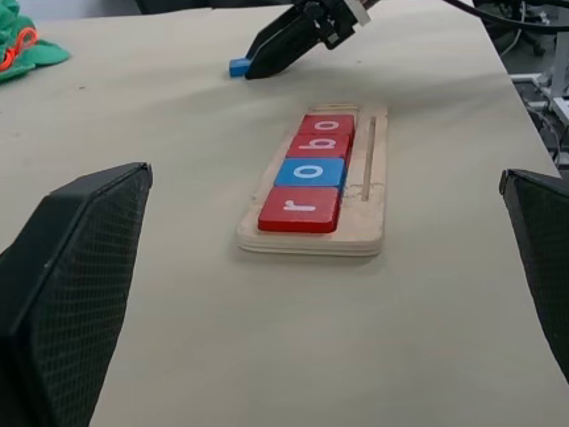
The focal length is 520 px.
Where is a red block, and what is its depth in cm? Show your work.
Pixel: (308, 211)
Endpoints: (262, 210), (337, 210)
Span in the image = 337 - 262 = 75 px
Physical span ~ 3.2 cm
Distance = focal length * physical span / span in the image = 520 * 3.2 / 75 = 22.2 cm
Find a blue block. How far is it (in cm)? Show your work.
Pixel: (299, 171)
Endpoints: (278, 173), (344, 173)
Span in the image = 344 - 278 = 66 px
Physical span ~ 3.2 cm
Distance = focal length * physical span / span in the image = 520 * 3.2 / 66 = 25.2 cm
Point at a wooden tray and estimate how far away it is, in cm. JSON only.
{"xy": [358, 237], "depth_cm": 20.4}
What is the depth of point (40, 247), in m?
0.064
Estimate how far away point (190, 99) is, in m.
0.402
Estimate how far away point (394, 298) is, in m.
0.184
